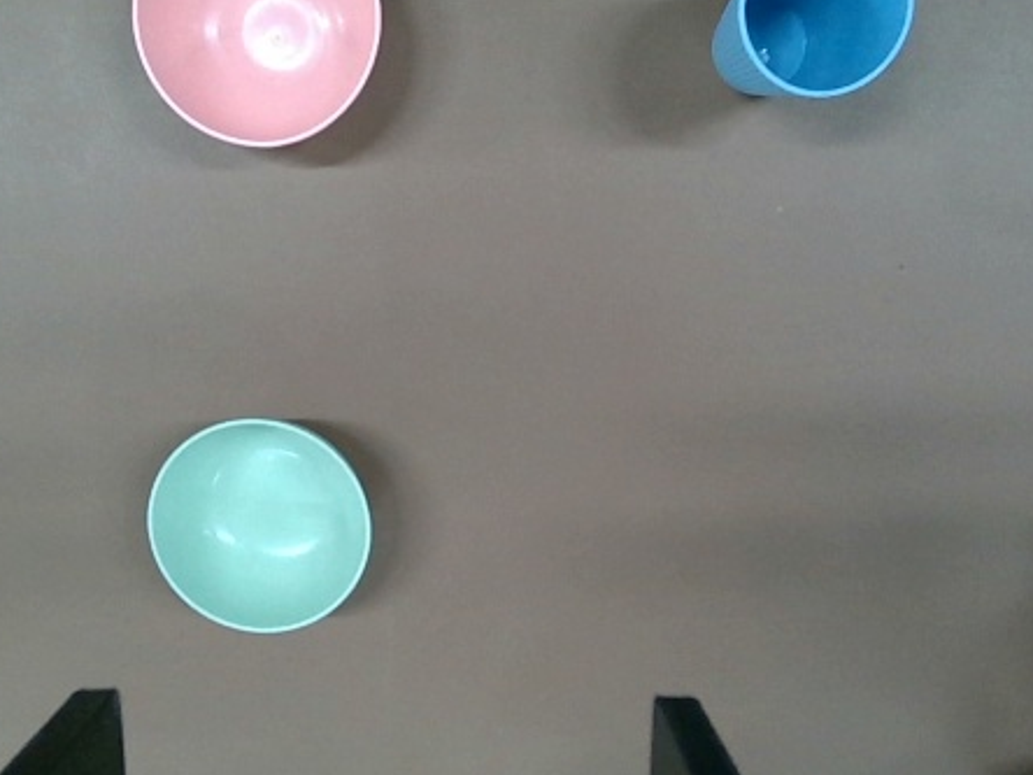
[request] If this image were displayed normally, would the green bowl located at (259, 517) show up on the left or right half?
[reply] Left.
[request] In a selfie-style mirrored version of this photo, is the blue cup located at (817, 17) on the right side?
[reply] No.
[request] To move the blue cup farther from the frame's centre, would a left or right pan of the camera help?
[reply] Left.
